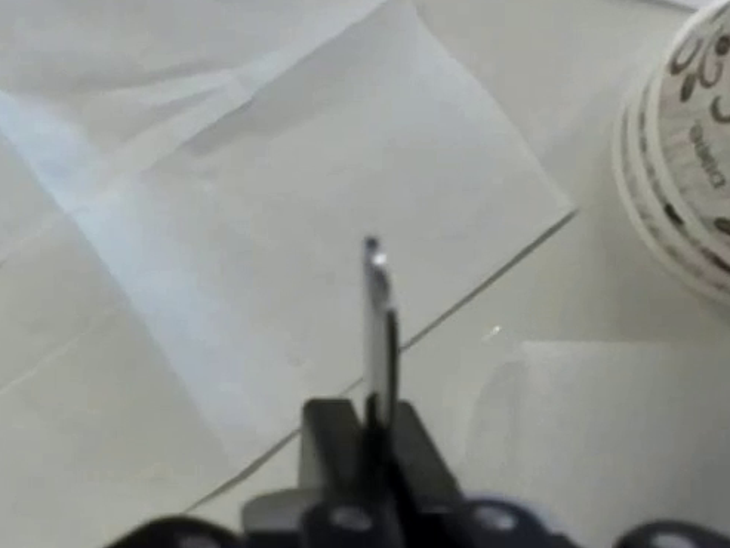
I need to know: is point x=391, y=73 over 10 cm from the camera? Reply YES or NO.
YES
